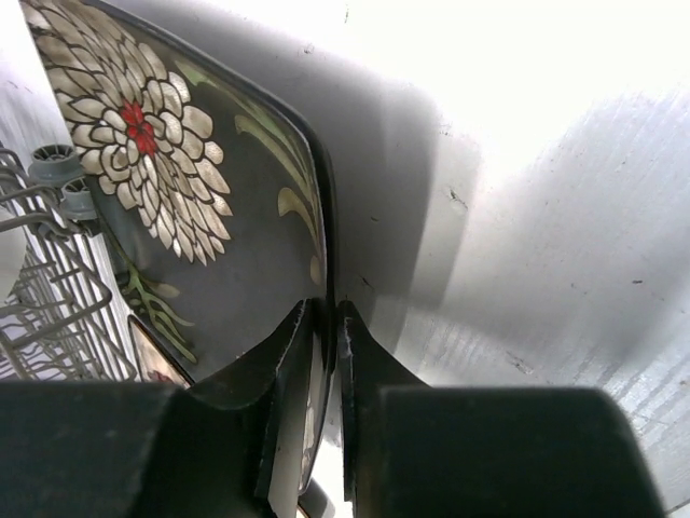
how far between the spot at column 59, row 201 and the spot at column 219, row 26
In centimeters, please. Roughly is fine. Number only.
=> 19
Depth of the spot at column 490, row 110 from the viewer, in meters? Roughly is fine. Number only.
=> 0.09
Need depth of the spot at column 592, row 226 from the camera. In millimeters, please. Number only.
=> 90
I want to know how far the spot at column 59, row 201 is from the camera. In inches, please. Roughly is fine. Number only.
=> 11
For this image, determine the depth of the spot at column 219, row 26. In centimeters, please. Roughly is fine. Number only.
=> 14
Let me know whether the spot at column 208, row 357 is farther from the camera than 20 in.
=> No
